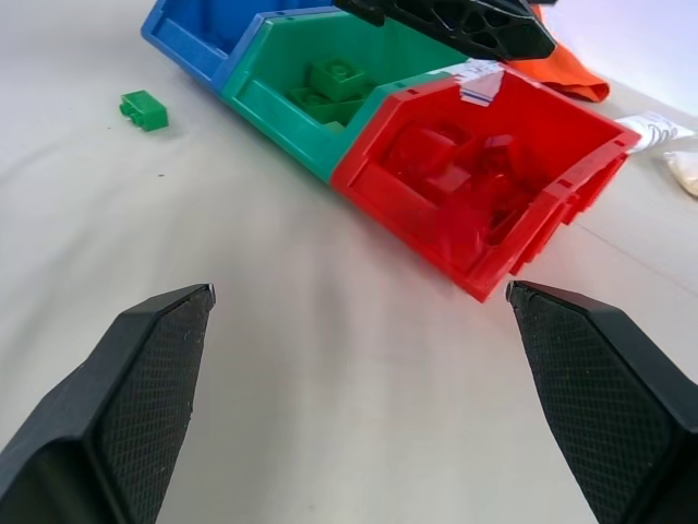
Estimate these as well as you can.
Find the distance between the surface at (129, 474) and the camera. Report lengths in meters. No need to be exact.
0.06 m or so.
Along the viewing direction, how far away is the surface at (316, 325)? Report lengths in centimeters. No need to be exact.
24 cm or so.
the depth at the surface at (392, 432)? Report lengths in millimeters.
Estimated at 201 mm.
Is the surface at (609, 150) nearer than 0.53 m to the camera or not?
Yes
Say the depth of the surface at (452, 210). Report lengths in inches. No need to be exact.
Depth: 10 in.
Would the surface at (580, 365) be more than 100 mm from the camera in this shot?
No
